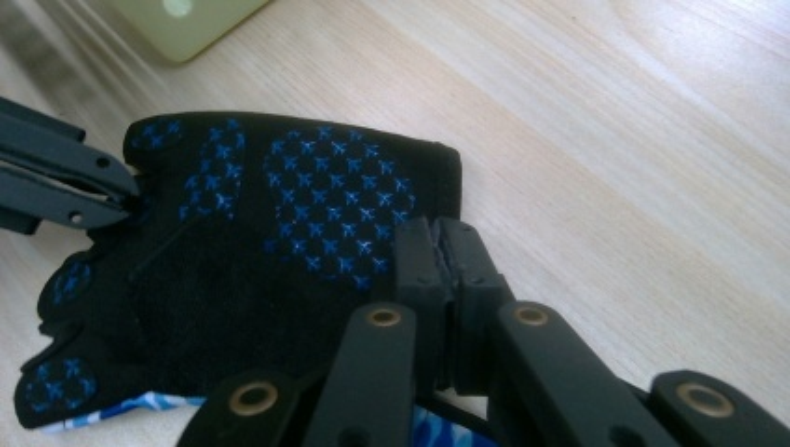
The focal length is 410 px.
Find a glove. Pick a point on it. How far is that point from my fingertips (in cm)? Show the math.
Where the fingertips would meet: at (426, 247), depth ≈ 11.2 cm
Glove: at (215, 287), depth ≈ 10.8 cm
Ahead = object depth − fingertip depth = 10.8 − 11.2 = -0.4 cm
Right of the fingertips ≈ -5.7 cm
Down from the fingertips ≈ 1.1 cm
Straight-line distance = √(ahead² + right² + down²) = √((-0.4)² + (-5.7)² + 1.1²) = 5.8 cm
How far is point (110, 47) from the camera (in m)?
0.159
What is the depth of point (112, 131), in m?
0.145
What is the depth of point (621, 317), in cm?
11.1
